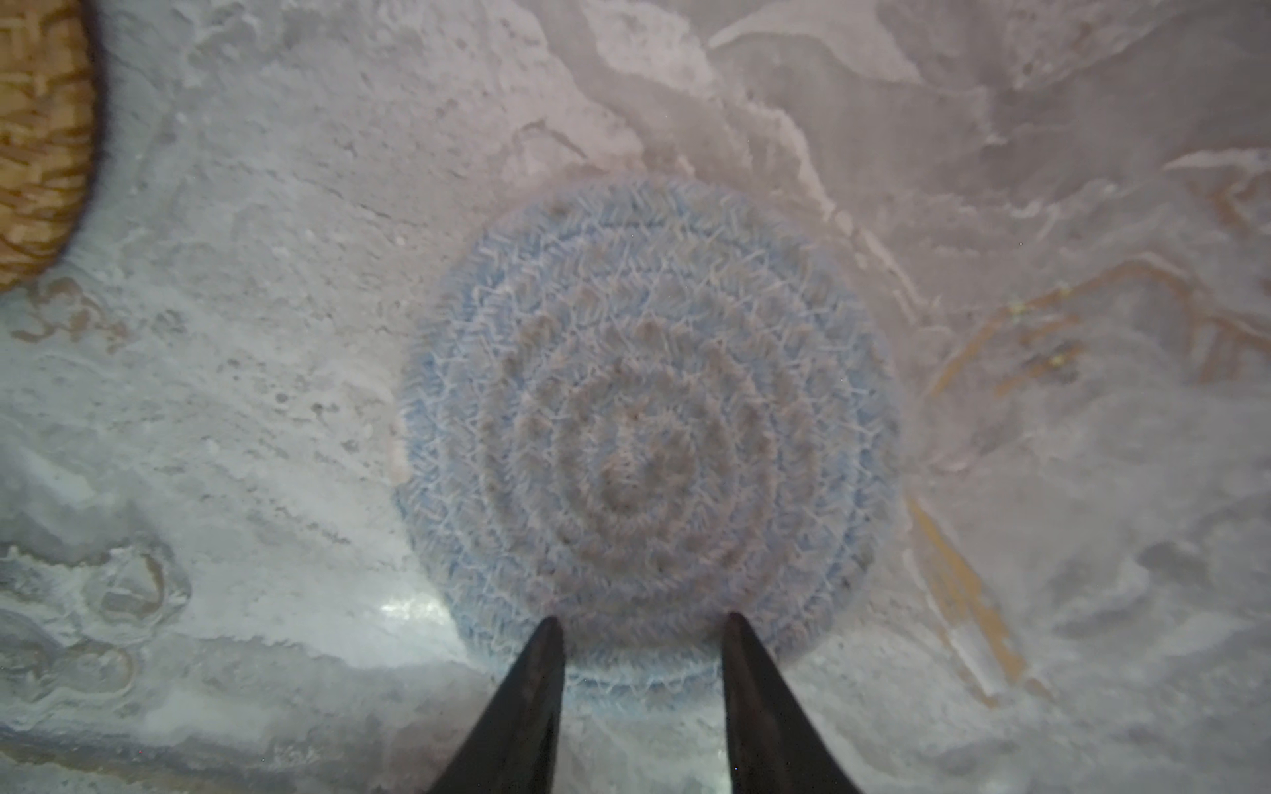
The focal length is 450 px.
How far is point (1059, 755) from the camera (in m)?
0.104
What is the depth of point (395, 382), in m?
0.097
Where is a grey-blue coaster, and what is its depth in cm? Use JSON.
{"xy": [647, 439], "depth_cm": 9.2}
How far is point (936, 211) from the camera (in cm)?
8.5
